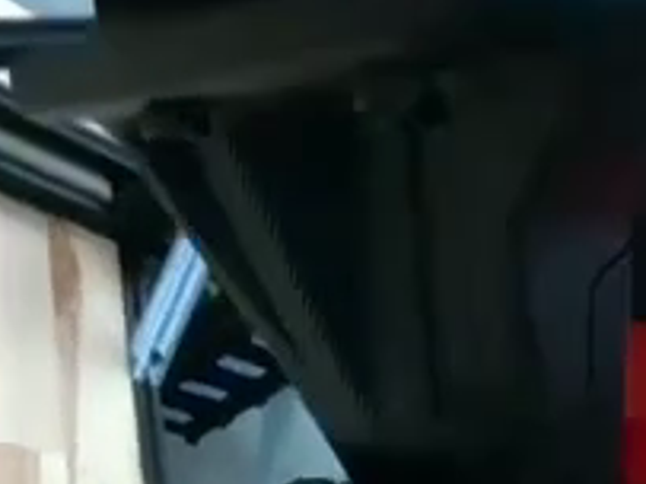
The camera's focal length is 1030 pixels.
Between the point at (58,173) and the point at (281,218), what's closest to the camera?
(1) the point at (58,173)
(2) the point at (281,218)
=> (2) the point at (281,218)
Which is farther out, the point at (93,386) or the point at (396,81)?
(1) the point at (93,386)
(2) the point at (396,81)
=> (1) the point at (93,386)
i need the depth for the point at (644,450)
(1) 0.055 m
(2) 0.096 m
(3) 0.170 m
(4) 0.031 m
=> (2) 0.096 m
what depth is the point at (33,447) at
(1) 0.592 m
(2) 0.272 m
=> (1) 0.592 m
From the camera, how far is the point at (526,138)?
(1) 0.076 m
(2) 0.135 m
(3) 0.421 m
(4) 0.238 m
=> (1) 0.076 m
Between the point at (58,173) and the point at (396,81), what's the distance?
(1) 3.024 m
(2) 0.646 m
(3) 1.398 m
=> (2) 0.646 m
